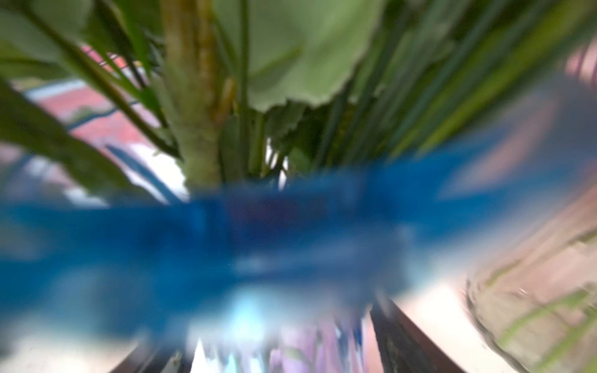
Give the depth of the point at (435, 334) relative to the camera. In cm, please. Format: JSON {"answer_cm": 19.3}
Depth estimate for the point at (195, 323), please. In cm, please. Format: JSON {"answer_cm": 8.2}
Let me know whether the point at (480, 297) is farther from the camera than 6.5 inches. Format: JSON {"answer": true}
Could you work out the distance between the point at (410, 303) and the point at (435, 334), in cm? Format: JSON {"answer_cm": 2.9}
